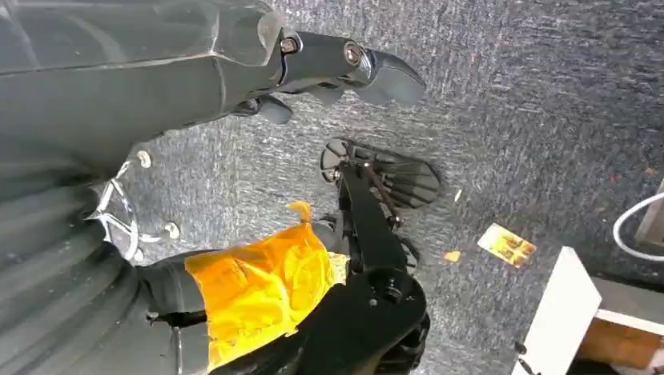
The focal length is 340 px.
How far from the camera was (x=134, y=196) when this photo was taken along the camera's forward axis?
0.988 meters

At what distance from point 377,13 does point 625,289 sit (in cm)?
60.8

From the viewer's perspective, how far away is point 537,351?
60.4 centimetres

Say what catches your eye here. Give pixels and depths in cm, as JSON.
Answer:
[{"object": "yellow card", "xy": [506, 245], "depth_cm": 62.3}]

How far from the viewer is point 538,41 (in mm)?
512

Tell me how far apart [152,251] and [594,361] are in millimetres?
1120

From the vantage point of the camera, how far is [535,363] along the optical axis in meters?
0.595

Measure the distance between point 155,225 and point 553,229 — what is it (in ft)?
3.225

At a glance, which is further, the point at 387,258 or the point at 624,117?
the point at 624,117

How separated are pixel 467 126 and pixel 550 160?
0.143 meters

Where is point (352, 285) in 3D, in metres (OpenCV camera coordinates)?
(0.018, 0.086, 0.298)

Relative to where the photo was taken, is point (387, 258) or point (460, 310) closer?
point (387, 258)

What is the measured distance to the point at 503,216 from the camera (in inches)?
23.99

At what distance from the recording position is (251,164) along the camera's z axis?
0.792 meters

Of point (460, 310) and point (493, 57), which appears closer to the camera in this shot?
point (493, 57)

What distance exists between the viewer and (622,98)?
19.36 inches

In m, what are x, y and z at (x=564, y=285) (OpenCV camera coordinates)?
(0.387, 0.164, 0.557)

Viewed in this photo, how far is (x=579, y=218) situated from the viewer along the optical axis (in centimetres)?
56.1
